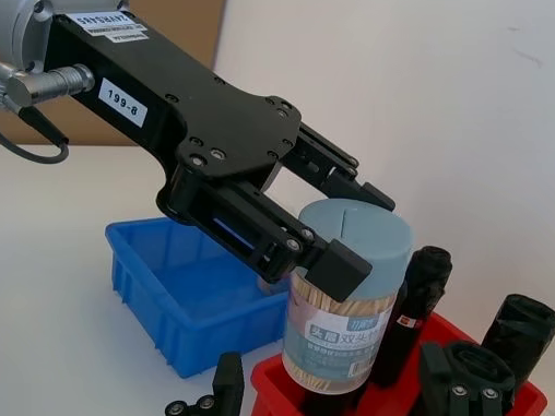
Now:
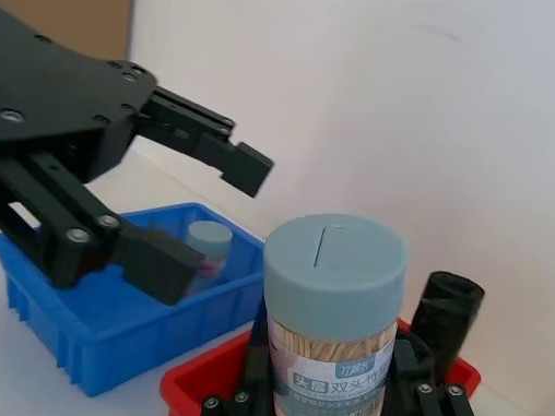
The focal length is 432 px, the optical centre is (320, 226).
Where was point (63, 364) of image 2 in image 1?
[160, 345]
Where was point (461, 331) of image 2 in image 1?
[535, 354]
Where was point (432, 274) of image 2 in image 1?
[508, 296]
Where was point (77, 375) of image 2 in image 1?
[172, 357]
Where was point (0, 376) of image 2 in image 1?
[109, 349]
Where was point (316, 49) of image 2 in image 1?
[399, 66]
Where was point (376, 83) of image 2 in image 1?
[458, 102]
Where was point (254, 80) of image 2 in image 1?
[335, 91]
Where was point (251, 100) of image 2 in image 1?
[331, 111]
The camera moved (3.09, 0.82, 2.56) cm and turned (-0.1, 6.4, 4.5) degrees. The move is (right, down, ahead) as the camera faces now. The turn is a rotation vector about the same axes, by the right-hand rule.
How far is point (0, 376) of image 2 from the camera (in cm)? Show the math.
In image 1: (109, 349)
Lens distortion: small
Without the rotation = (109, 349) rotated by (0.1, -6.4, -4.5) degrees = (57, 375)
Disparity in x = 57 - 0 = 57 px
Pixels from centre = 57 - 320 = -263 px
Depth = (focal length * move right - pixels from centre * move ahead) / disparity = (432 * 3.09 - (-263) * 2.56) / 57 = (1334.88 - (-673.28)) / 57 = 2008.16 / 57 = 35.2 cm
